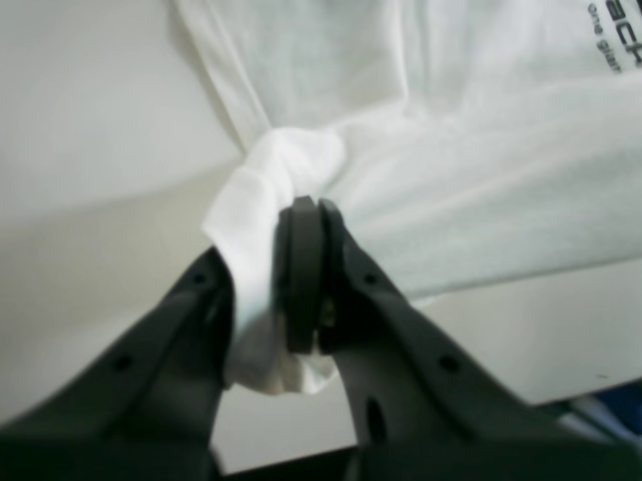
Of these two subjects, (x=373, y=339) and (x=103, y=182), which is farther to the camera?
(x=103, y=182)

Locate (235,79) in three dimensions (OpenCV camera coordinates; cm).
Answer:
(-5.2, -9.8, 21.7)

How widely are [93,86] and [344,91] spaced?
15.7cm

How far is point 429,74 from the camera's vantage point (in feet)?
0.68

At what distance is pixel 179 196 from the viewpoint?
22.5cm

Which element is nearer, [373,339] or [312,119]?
[373,339]

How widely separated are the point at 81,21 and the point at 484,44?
0.24 m

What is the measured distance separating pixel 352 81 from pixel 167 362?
0.667 feet

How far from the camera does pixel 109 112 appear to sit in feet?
0.72

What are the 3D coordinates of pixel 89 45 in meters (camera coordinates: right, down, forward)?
(-0.143, -0.121, 0.214)

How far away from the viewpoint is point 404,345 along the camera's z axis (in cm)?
6.9

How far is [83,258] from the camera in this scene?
22.7 centimetres

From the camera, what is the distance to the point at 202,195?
0.23m

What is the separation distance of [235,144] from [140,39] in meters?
0.09

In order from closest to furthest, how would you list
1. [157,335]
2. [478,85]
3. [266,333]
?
[157,335] < [266,333] < [478,85]

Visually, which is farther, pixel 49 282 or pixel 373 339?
pixel 49 282

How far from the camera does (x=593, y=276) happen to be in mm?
251

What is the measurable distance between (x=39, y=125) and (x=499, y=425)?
281 millimetres

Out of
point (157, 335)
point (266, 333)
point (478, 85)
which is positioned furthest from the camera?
point (478, 85)

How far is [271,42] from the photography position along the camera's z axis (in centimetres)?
21.8

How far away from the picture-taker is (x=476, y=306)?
24.9cm

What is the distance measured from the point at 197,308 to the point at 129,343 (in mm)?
16

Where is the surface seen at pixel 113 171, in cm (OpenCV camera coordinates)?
(-13.3, -4.4, 22.2)
